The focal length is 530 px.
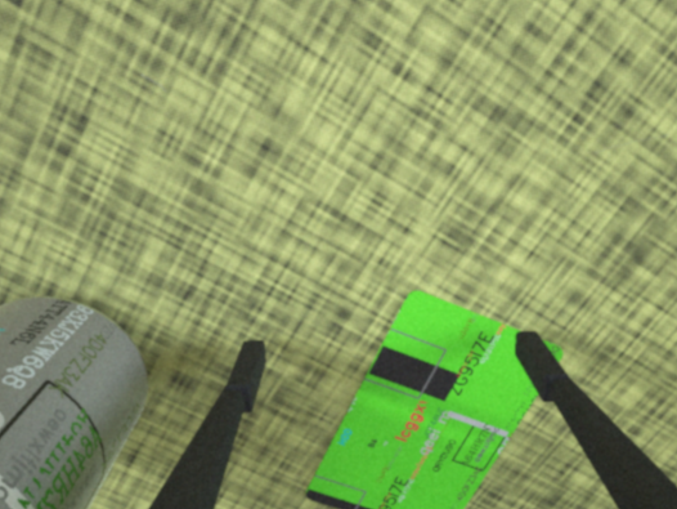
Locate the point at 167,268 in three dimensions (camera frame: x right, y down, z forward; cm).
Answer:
(-4.9, 0.4, 15.6)

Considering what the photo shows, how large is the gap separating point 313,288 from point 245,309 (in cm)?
2.2

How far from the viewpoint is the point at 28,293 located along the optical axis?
15.9cm

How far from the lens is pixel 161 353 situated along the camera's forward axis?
166mm

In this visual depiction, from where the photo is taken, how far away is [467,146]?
0.142 meters

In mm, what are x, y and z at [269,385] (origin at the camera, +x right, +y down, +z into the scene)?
(-22, 41, 171)

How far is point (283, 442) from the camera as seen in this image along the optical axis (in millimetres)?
179

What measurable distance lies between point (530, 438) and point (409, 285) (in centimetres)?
7.1

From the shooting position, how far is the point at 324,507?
18.9 cm

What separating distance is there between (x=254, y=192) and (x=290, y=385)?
6.3 centimetres

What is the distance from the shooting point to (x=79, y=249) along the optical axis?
15.4 cm

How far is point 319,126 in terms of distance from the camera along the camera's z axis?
0.140 m

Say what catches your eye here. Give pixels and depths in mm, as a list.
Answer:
- card (426, 419): 174 mm

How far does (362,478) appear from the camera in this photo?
0.601ft
